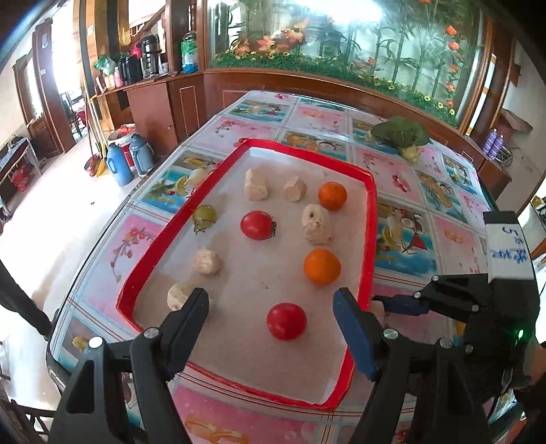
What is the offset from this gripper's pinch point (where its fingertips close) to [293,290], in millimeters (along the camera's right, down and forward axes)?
(22, 17, 59)

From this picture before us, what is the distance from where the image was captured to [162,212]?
234mm

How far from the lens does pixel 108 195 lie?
1.28 meters

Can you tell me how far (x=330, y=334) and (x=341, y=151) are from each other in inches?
12.48

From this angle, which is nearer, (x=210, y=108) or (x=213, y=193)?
(x=213, y=193)

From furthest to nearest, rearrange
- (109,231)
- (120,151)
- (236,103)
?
(120,151) → (236,103) → (109,231)

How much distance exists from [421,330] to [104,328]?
1.088 feet

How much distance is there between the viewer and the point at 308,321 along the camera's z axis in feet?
0.56

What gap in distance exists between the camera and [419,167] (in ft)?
1.20

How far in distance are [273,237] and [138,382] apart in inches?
7.50

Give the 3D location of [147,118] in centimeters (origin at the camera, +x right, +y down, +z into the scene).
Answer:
(-89.3, -84.7, 115.6)

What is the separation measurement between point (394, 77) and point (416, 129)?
0.95 m

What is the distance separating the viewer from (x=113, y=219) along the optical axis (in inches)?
8.73

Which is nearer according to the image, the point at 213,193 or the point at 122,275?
the point at 122,275

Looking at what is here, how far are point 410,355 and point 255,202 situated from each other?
0.23 metres

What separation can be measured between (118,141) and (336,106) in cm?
154.4

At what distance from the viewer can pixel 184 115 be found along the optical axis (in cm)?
117.8

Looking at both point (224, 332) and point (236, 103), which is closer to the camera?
point (224, 332)

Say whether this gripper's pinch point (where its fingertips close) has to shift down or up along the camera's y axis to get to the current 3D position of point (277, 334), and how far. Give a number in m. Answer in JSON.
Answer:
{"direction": "down", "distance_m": 0.040}

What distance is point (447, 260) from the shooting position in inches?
8.73

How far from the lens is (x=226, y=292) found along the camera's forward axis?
0.18 m

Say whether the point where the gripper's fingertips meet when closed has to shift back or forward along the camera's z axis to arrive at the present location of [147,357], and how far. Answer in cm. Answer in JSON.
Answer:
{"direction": "back", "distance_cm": 7.5}

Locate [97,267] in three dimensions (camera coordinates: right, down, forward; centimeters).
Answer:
(-19.8, 3.7, 17.7)

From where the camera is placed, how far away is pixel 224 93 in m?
1.11

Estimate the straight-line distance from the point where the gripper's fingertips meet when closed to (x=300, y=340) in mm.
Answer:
68

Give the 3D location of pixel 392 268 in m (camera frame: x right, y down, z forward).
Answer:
(0.143, 0.039, 0.213)

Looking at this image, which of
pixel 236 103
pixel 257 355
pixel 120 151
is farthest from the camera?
pixel 120 151
